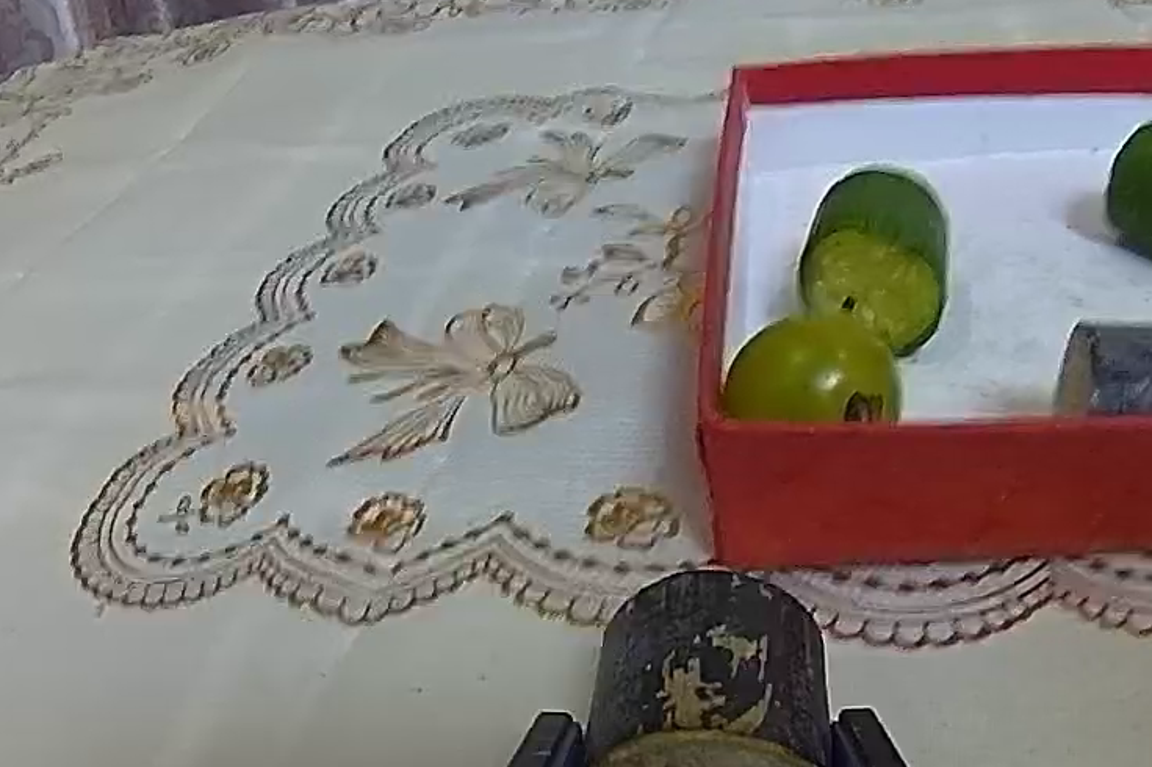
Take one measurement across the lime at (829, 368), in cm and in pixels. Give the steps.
True size ≈ 3.0 cm
Edges: (730, 368), (894, 368)
Size in pixels = 894 - 730 = 164 px
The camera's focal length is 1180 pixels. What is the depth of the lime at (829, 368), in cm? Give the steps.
Depth = focal length * true size / size in pixels = 1180 * 3.0 / 164 = 21.6 cm
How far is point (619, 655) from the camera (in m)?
0.153
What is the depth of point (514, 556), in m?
0.225
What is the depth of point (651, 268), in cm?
31.4
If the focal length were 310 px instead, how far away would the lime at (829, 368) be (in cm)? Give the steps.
Depth = focal length * true size / size in pixels = 310 * 3.0 / 164 = 5.7 cm
